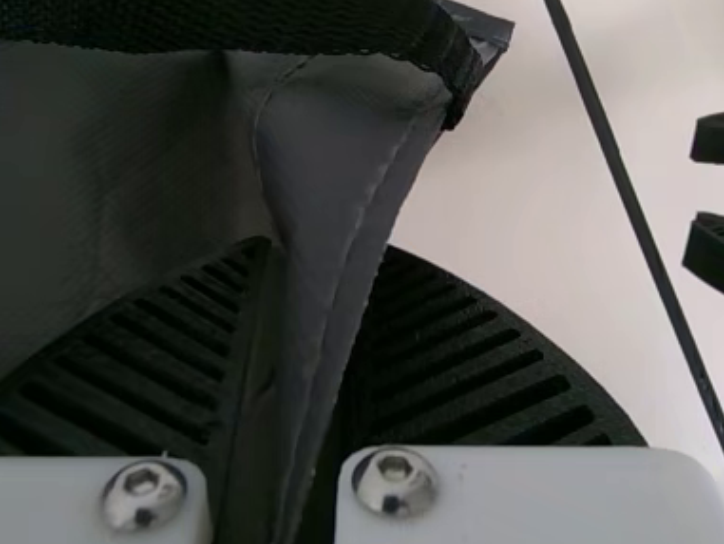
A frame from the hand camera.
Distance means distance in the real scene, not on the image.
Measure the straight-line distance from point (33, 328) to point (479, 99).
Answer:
32.1 centimetres.
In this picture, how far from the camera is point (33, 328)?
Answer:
27.4 centimetres.
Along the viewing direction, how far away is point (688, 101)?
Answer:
61.0 centimetres.
